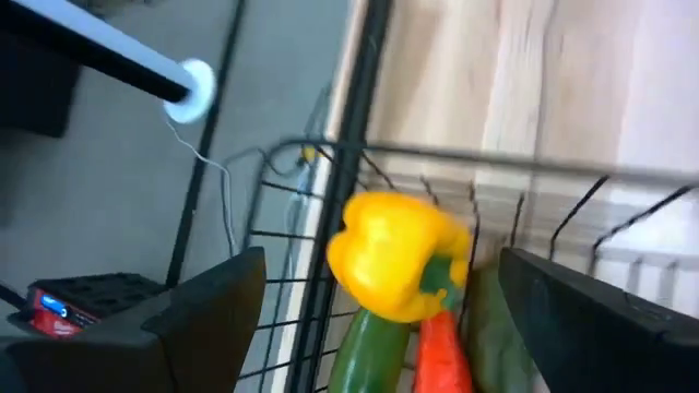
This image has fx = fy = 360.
In a NumPy image array indexed as img[row, col] with row 0 at the top, is the row index of the green cucumber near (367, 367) larger than that of the yellow pepper near (401, 233)?
=> yes
Scanning this photo from bottom to top, which do you reach first, the yellow pepper near (401, 233) or the green cucumber?
=> the green cucumber
